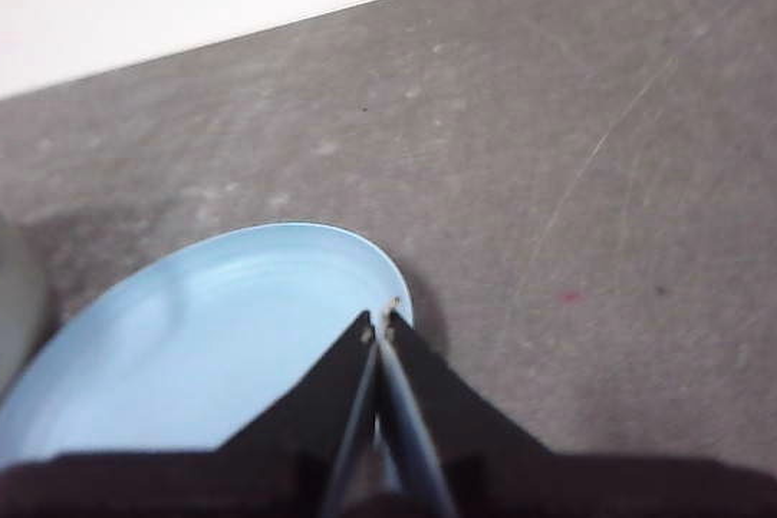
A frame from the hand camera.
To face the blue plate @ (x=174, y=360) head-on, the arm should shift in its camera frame down.
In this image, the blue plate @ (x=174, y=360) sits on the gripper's left.
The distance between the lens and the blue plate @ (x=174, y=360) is 33.3 cm.
